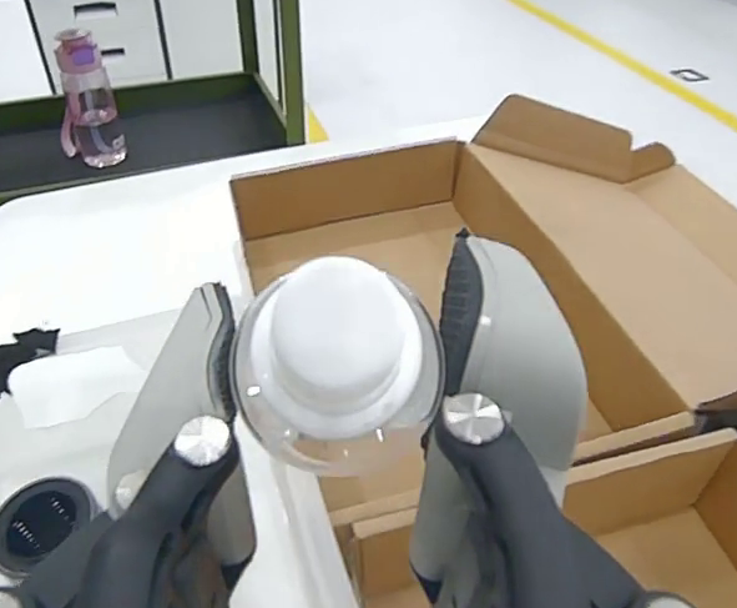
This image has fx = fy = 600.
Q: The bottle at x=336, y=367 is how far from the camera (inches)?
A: Approximately 3.8 in
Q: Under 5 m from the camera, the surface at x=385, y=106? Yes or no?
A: Yes
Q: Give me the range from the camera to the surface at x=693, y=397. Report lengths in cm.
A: Approximately 33.4 cm
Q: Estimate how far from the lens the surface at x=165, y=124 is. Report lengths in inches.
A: Approximately 43.2 in
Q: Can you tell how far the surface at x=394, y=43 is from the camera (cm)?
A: Approximately 248.5 cm
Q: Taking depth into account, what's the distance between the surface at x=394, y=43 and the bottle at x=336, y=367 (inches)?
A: Approximately 103.9 in
